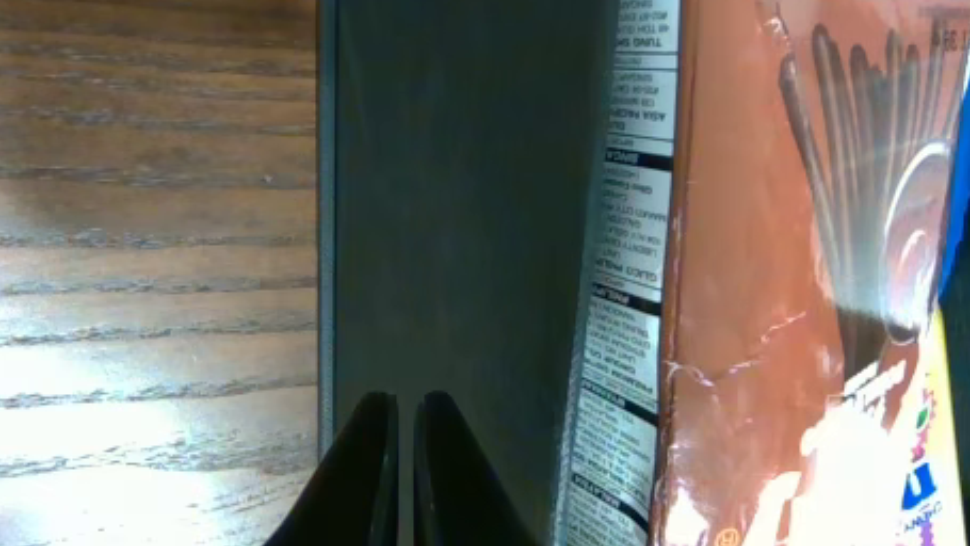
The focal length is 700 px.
The brown box at pixel (787,97), left of the hand or right of it?
Right
How much more forward travel do the fingers need to be level with the brown box at pixel (787,97)?
0.009 m
In the end effector's frame, what's the up/down move from the current aim to the brown box at pixel (787,97)?
0.045 m up
